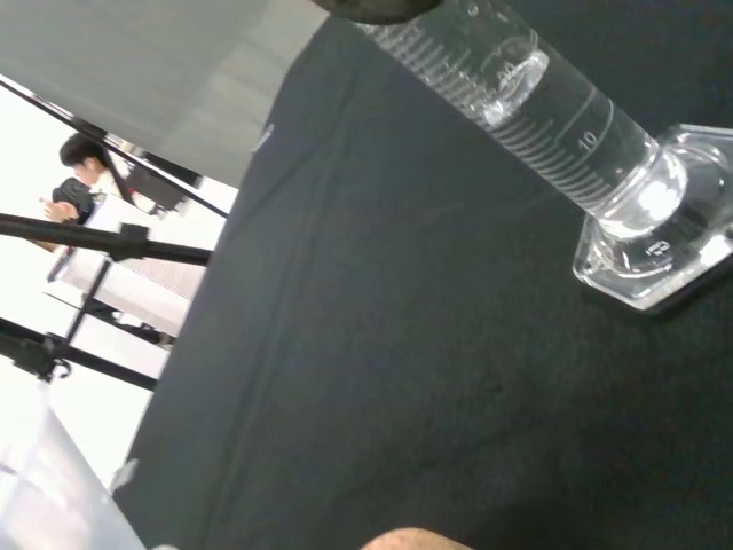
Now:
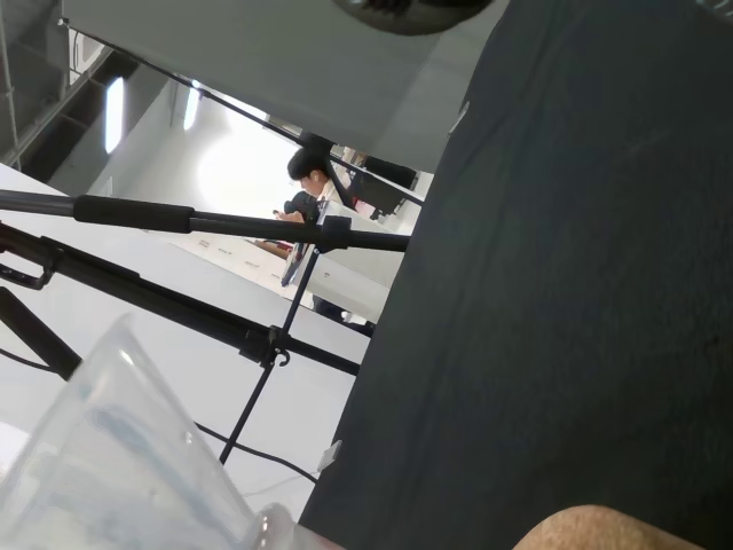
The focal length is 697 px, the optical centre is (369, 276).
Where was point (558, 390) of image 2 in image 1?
[370, 419]
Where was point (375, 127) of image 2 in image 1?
[165, 125]
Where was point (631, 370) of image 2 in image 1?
[433, 407]
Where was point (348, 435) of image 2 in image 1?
[145, 454]
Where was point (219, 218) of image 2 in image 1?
out of view
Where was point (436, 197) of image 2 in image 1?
[241, 217]
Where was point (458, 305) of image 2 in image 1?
[269, 330]
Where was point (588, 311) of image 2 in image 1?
[396, 351]
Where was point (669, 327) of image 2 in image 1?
[463, 373]
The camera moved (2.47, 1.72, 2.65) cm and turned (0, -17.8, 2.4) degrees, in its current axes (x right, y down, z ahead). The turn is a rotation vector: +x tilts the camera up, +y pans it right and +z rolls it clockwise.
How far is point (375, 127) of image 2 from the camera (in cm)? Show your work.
Match in image 1: (165, 125)
Lens distortion: small
Corrected for the turn = (165, 125) rotated by (0, 17.8, -2.4) degrees = (381, 135)
Parallax in y = 135 - 127 = 8 px, too small to triangulate
Depth ~ 189.8 cm
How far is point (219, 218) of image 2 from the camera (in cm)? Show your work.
Match in image 1: out of view, so can't triangulate
Depth ~ 77.6 cm
